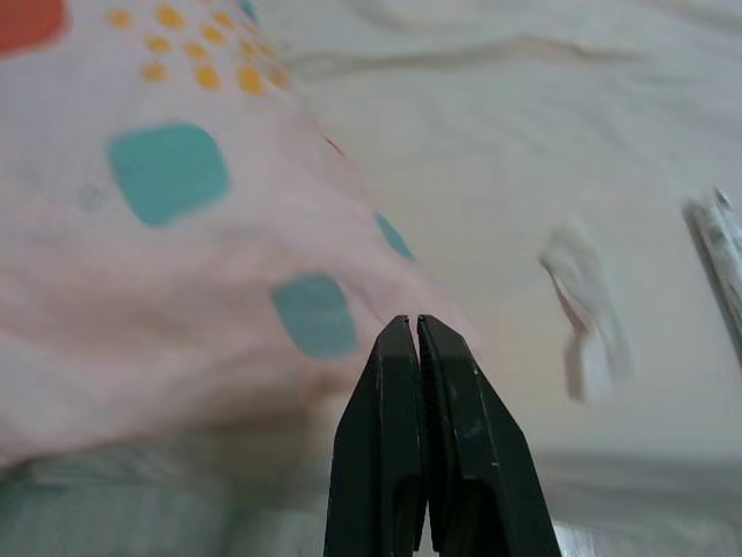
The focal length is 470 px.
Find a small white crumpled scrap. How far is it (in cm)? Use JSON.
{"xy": [584, 313], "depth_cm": 30.7}
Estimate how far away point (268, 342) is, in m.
0.203
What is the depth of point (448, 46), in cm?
39.8
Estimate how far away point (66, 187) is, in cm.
18.3
